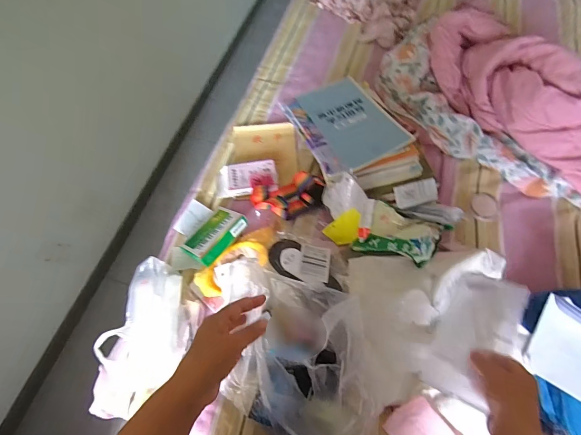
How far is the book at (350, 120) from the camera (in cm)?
82.6
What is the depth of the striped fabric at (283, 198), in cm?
87.5
